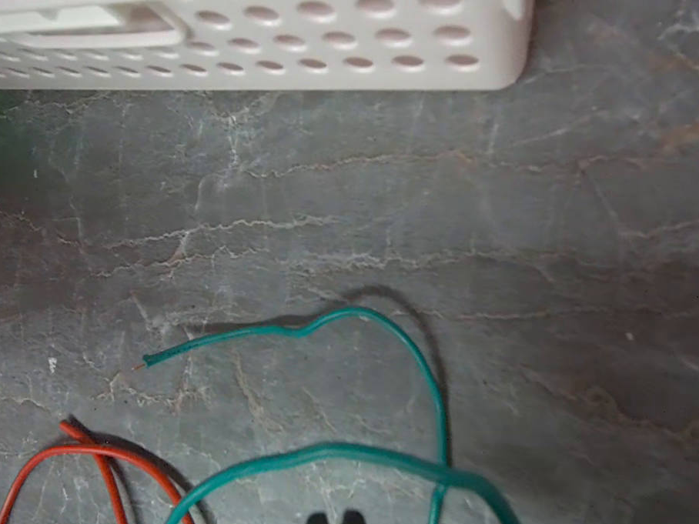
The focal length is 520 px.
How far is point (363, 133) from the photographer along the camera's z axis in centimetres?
17.3

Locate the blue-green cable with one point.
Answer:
[316, 452]

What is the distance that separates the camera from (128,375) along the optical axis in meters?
0.19

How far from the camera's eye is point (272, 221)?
0.18m

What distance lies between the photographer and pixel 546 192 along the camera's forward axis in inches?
5.94

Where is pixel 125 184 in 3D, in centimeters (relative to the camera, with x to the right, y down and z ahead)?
(-9.1, -3.0, 20.5)

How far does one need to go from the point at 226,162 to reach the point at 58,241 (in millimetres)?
86

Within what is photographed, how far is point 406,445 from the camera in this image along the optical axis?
155 millimetres

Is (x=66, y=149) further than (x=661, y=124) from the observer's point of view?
Yes

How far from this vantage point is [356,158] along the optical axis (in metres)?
0.17

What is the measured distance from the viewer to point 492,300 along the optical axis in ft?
0.50

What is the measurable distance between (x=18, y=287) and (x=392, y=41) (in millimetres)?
188

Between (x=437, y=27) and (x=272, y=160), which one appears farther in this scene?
(x=272, y=160)

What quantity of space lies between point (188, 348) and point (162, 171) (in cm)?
6.8

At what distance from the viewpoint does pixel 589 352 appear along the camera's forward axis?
0.14 meters

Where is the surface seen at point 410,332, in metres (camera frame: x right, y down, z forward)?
(0.018, 0.020, 0.159)

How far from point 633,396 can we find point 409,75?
102 mm
